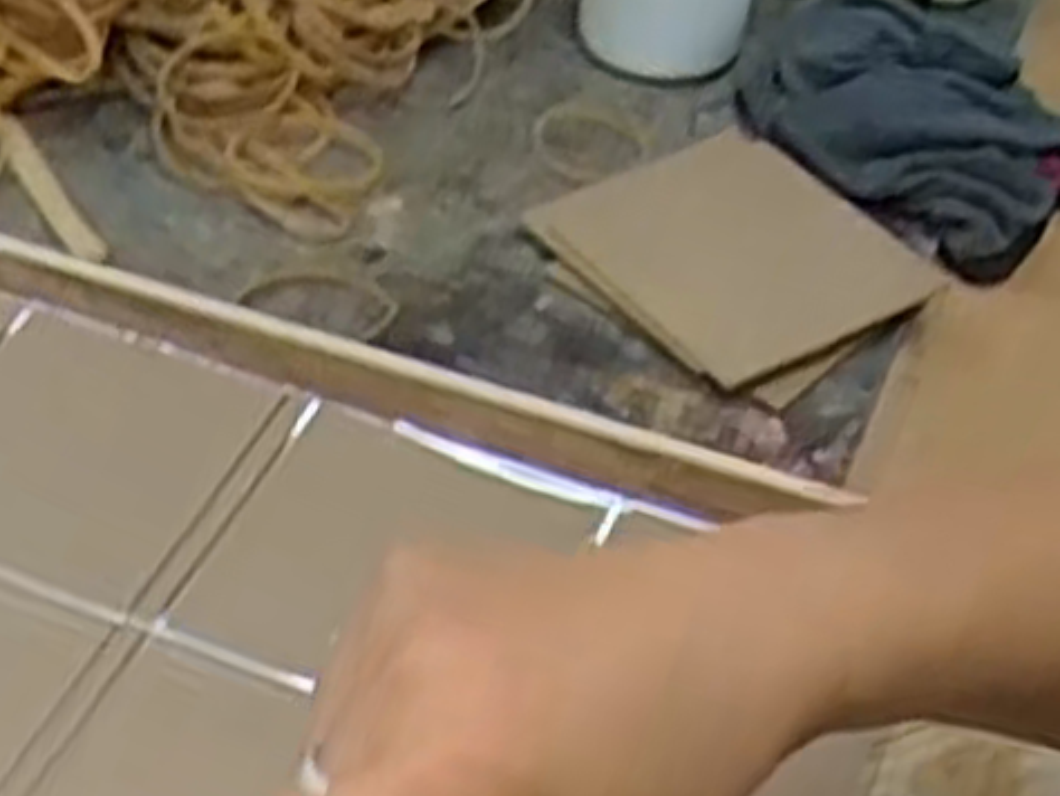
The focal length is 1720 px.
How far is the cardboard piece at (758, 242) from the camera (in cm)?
63.2
